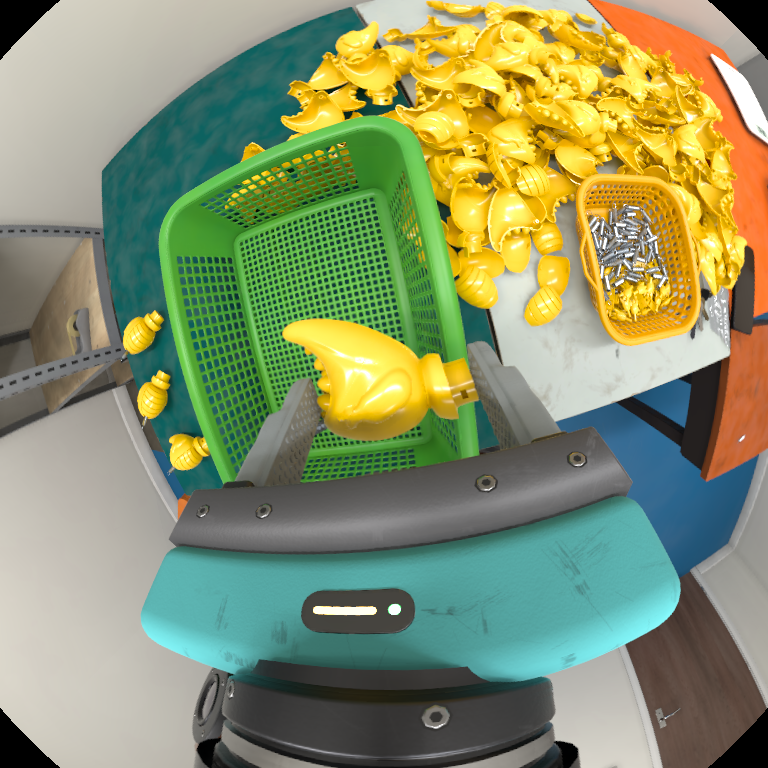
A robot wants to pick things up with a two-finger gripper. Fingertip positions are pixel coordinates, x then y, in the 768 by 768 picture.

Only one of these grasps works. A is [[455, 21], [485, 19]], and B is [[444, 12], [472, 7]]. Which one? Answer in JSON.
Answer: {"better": "A", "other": "misses"}

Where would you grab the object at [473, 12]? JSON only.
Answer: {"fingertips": [[453, 20], [481, 15]]}

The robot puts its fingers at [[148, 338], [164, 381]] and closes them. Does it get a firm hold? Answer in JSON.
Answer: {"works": false, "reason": "finger_hits_object"}

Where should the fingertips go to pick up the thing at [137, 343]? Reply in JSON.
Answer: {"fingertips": [[136, 355], [151, 310]]}

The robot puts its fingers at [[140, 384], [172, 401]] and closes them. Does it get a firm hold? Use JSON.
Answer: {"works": true}

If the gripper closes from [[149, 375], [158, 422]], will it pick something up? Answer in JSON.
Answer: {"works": true}

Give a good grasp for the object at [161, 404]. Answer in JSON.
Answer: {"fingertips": [[143, 373], [169, 417]]}

